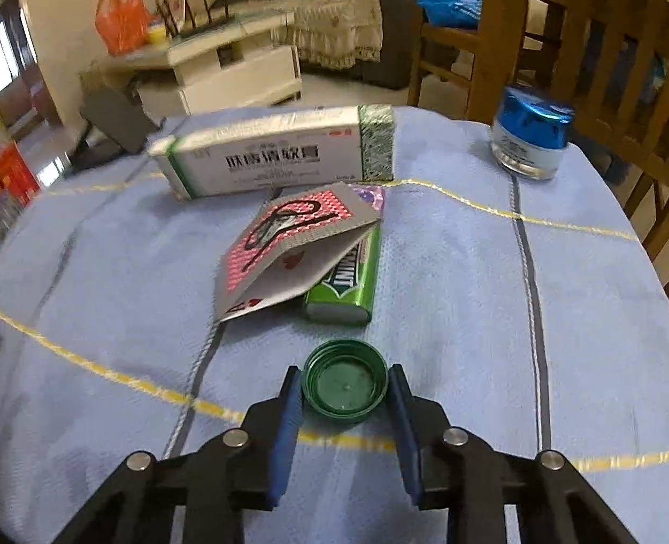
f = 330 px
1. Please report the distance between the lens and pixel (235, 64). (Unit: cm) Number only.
110.8
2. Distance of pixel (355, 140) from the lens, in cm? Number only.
17.9
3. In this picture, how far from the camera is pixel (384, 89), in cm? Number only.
141.9
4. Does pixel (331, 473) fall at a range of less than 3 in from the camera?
no
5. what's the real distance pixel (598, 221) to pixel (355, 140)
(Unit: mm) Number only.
187
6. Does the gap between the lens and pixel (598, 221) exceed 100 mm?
yes
